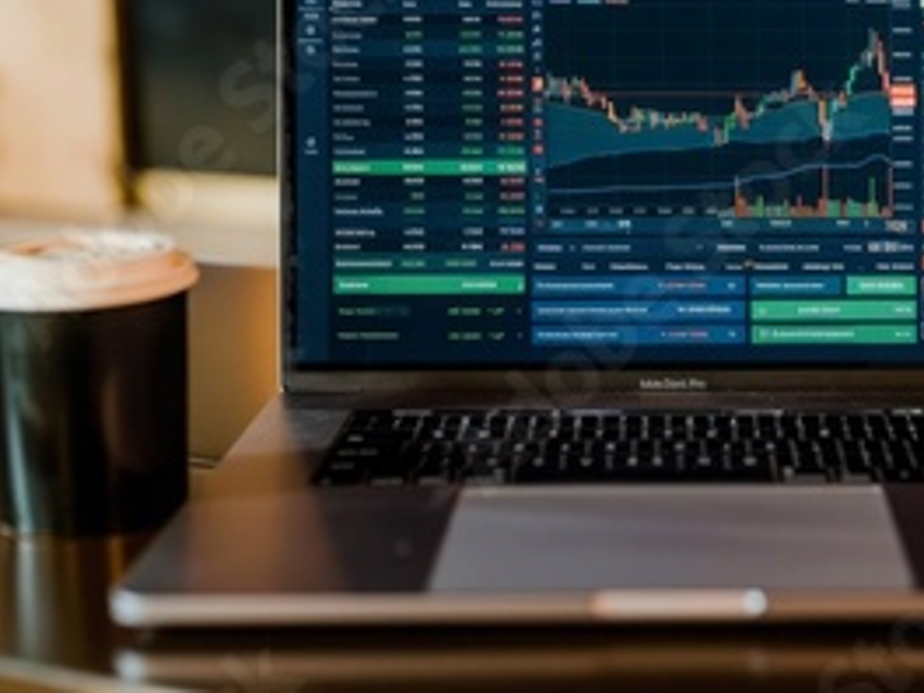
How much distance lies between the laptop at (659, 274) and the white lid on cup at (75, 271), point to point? That's roughly 0.3 meters.
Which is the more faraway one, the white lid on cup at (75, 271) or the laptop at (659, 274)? The laptop, by depth.
